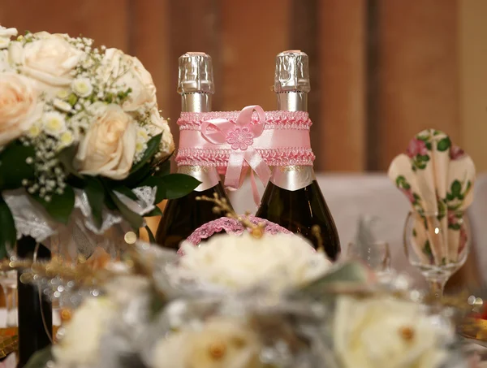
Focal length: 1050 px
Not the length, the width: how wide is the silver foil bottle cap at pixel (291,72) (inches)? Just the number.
1.2
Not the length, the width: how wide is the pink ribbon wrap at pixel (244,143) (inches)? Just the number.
4.9
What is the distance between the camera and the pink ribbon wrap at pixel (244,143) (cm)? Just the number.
101.0
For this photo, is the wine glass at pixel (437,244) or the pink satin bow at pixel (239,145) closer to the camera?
pink satin bow
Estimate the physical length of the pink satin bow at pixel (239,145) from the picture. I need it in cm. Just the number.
8.3
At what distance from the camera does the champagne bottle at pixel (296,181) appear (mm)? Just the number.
1019
